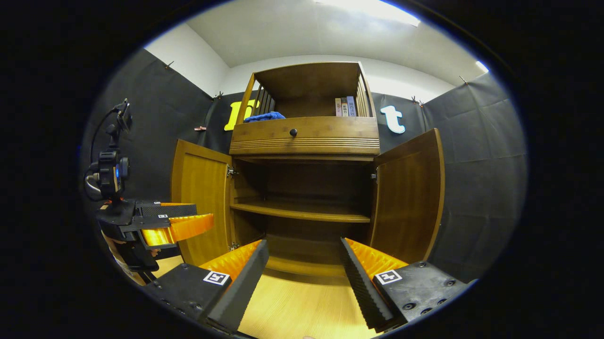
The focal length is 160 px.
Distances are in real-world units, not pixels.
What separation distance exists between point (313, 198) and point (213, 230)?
57.2 cm

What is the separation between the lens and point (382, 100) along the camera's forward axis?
3.218ft

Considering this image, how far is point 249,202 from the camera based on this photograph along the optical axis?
710 mm

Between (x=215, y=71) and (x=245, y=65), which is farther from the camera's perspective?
(x=245, y=65)

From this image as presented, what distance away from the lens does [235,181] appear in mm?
625

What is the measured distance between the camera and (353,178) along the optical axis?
2.739 ft

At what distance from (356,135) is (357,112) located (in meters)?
0.345

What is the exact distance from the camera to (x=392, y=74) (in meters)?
1.198

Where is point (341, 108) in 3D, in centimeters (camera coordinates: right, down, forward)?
(20.2, -38.1, 71.0)

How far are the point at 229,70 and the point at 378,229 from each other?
2861 millimetres

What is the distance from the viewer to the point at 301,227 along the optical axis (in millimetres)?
891

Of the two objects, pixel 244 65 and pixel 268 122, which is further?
pixel 244 65

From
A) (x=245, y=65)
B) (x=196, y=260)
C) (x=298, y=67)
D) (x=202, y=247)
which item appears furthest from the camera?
(x=245, y=65)

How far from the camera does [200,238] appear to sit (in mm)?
388

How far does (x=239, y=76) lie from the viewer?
1622 millimetres

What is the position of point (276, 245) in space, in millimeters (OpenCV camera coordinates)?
(-161, 495, 810)

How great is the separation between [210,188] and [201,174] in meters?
0.070

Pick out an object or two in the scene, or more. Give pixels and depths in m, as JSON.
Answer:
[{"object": "folded blue cloth", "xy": [264, 116], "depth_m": 0.605}, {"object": "shelf", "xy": [302, 213], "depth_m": 0.521}, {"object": "wooden shoe cabinet", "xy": [304, 141], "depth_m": 0.499}]
